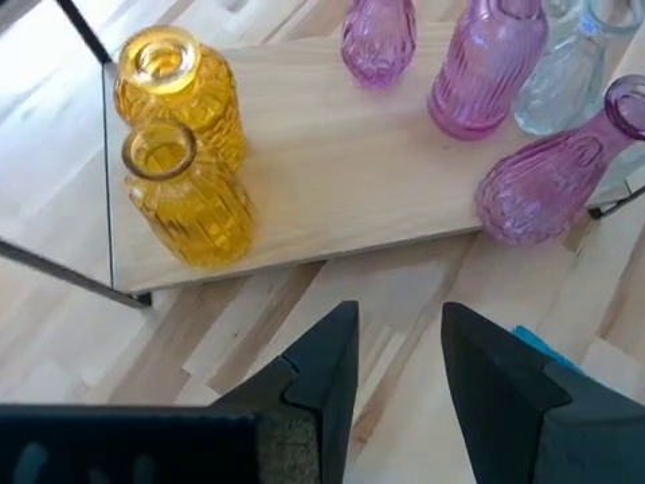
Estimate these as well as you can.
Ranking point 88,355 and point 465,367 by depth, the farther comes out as point 88,355.
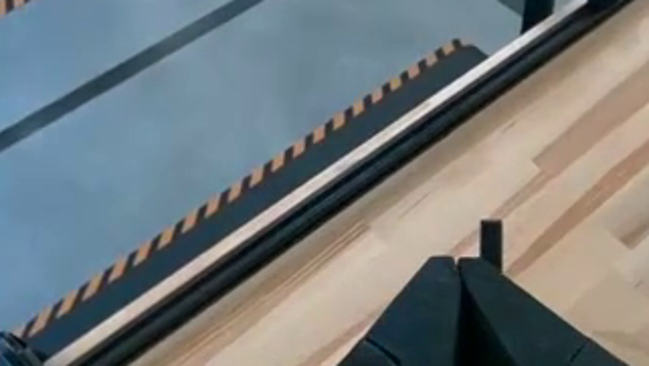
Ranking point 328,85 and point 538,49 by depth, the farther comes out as point 328,85.
